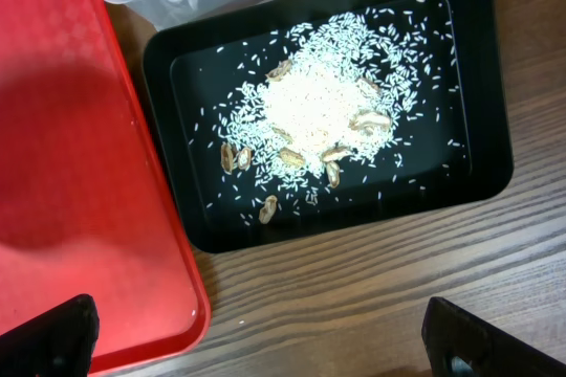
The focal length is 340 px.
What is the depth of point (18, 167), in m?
0.328
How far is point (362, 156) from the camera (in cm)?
30.5
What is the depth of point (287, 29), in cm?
29.4
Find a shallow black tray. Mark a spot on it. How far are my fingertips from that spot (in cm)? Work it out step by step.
Where the fingertips would meet: at (259, 312), depth ≈ 9.5 cm
Shallow black tray: at (192, 74), depth ≈ 30.5 cm
Ahead = object depth − fingertip depth = 30.5 − 9.5 = 21.0 cm
Right of the fingertips ≈ -6.0 cm
Down from the fingertips ≈ -13.6 cm
Straight-line distance = √(ahead² + right² + down²) = √(21.0² + (-6.0)² + (-13.6)²) = 25.7 cm
